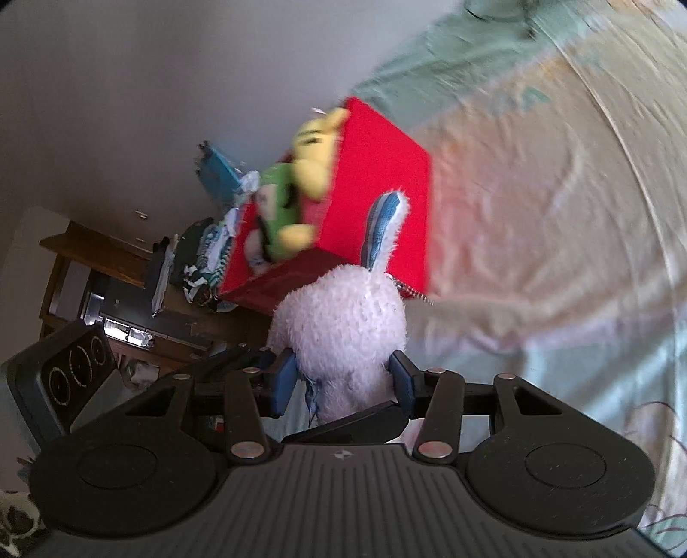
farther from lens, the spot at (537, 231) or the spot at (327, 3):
the spot at (327, 3)
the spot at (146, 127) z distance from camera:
0.91 m
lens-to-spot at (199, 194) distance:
1.32 m
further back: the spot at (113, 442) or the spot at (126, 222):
the spot at (126, 222)
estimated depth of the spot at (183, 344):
3.68 m
